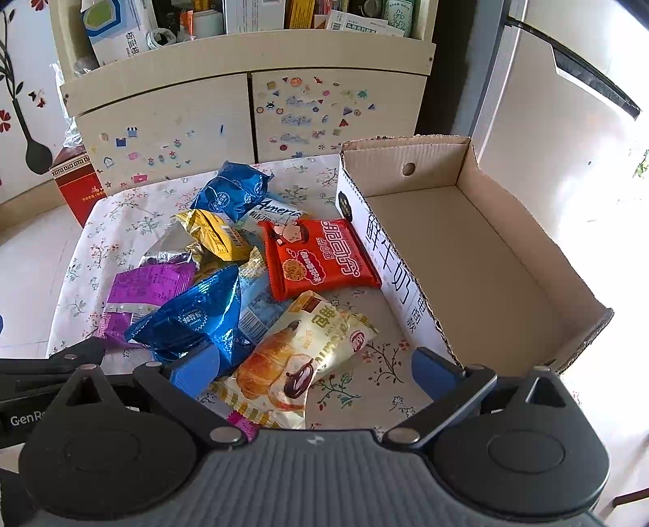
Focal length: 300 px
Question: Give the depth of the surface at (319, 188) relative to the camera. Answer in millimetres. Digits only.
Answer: 398

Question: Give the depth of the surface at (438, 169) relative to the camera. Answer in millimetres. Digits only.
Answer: 362

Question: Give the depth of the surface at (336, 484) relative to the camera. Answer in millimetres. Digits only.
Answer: 43

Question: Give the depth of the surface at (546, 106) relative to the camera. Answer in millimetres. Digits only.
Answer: 310

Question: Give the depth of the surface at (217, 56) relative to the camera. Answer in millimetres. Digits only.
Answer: 293

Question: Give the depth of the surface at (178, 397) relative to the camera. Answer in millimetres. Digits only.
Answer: 69

